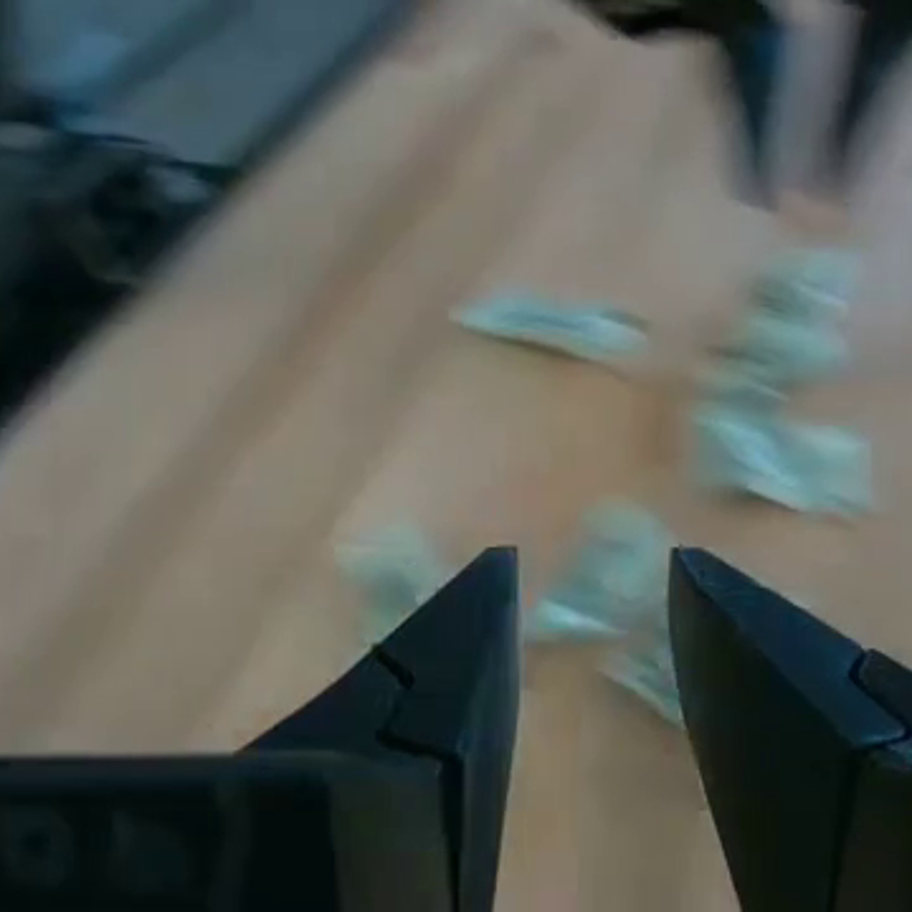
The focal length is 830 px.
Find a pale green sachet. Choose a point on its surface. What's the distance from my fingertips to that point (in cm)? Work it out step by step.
Where the fingertips would meet: at (614, 593), depth: about 10.9 cm
Pale green sachet: at (583, 330), depth: about 29.4 cm
Ahead = object depth - fingertip depth = 29.4 - 10.9 = 18.5 cm
Right of the fingertips: about 0.7 cm
Down from the fingertips: about -6.2 cm
Distance = sqrt(ahead^2 + right^2 + down^2) = sqrt(18.5^2 + 0.7^2 + (-6.2)^2) = 19.5 cm
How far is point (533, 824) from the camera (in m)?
0.204
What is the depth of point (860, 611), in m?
0.226
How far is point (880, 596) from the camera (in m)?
0.228
